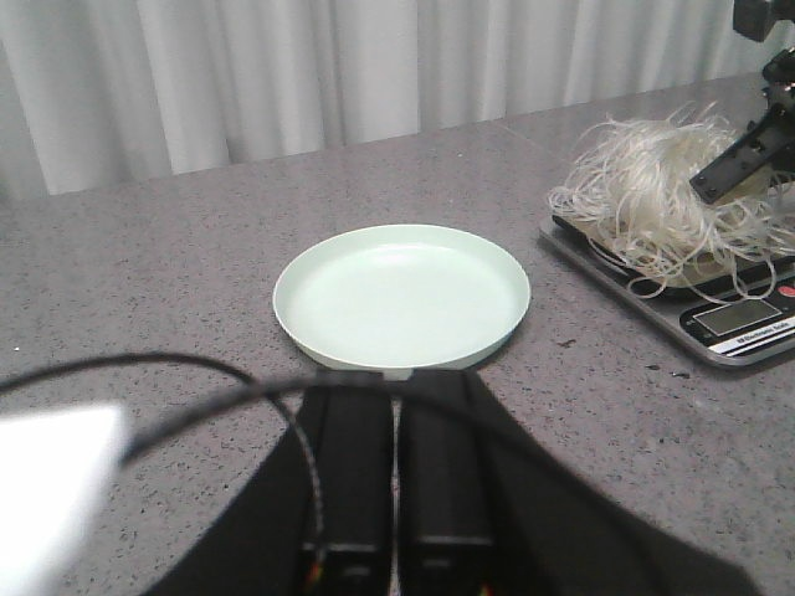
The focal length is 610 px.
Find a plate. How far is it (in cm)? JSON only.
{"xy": [385, 298], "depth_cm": 45.6}
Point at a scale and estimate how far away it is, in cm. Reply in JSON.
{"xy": [743, 332], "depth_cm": 37.9}
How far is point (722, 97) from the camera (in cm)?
84.6
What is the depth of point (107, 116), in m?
0.67
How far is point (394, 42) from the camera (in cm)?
71.8
